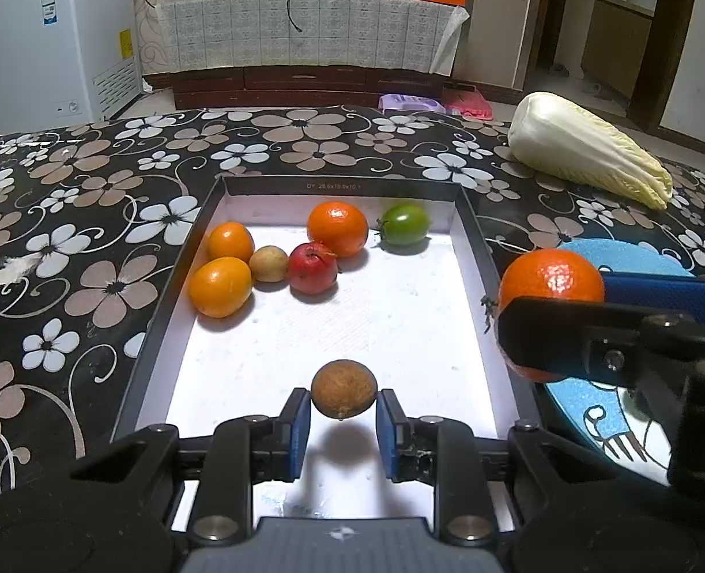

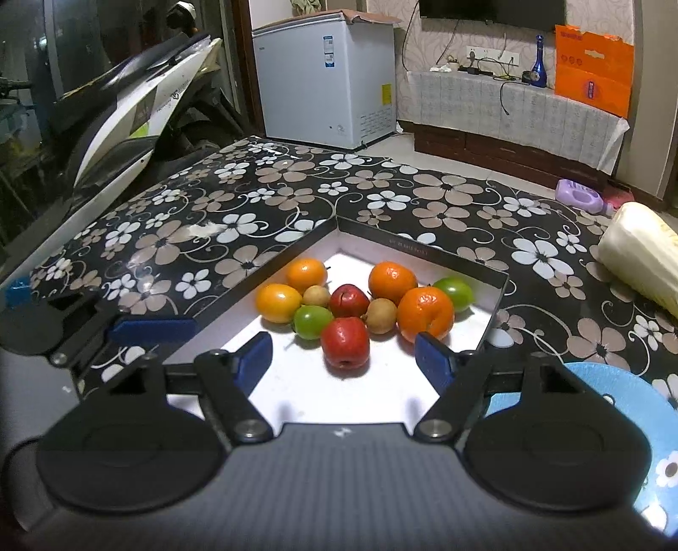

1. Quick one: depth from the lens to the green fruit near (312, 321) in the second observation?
In camera coordinates, the green fruit near (312, 321) in the second observation has a depth of 22.6 centimeters.
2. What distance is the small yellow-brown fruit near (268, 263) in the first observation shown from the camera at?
From where the picture was taken, the small yellow-brown fruit near (268, 263) in the first observation shown is about 25.6 centimeters away.
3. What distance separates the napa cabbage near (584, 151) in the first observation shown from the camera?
From where the picture was taken, the napa cabbage near (584, 151) in the first observation shown is about 37.5 centimeters away.
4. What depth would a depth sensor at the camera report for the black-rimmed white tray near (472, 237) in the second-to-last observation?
Along the camera's viewing axis, the black-rimmed white tray near (472, 237) in the second-to-last observation is 26.5 centimeters out.
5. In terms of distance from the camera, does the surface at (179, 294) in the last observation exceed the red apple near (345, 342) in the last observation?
yes
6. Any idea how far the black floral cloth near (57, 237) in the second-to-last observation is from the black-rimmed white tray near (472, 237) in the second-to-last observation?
Measured point to point, the black floral cloth near (57, 237) in the second-to-last observation and the black-rimmed white tray near (472, 237) in the second-to-last observation are 32.6 centimeters apart.
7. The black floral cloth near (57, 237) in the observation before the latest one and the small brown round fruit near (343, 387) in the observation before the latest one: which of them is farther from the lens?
Looking at the black floral cloth near (57, 237) in the observation before the latest one and the small brown round fruit near (343, 387) in the observation before the latest one, the one further back is the black floral cloth.
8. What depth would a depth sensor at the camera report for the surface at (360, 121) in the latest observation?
The distance from the camera to the surface at (360, 121) in the latest observation comes out to 179.4 centimeters.
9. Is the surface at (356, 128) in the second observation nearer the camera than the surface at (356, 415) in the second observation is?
no
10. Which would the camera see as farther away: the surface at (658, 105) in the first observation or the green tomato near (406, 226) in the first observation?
Of the surface at (658, 105) in the first observation and the green tomato near (406, 226) in the first observation, the camera is farther from the surface at (658, 105) in the first observation.
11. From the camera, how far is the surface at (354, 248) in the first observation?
Measured from the camera, the surface at (354, 248) in the first observation is 27.4 centimeters away.
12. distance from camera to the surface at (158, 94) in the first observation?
The range from the camera to the surface at (158, 94) in the first observation is 185.5 centimeters.
